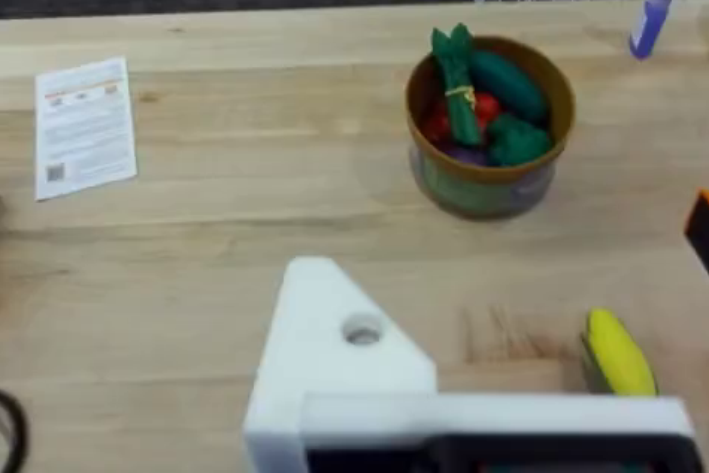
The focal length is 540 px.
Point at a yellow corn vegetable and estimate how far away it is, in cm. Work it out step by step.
Pixel: (618, 354)
Edges: (597, 368), (637, 344)
Size in the image = √((637 - 597)² + (368 - 344)²) = 47 px
Real size ≈ 3.8 cm
Depth = focal length · real size / size in the image = 540 · 3.8 / 47 = 43.7 cm
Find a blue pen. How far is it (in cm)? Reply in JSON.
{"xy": [658, 3], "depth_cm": 60.8}
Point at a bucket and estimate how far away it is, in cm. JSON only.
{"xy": [487, 123], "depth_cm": 51.6}
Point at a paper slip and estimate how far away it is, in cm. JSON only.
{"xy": [85, 123], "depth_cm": 61.2}
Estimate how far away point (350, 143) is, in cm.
58.7
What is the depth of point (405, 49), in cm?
66.7
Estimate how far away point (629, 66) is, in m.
0.648
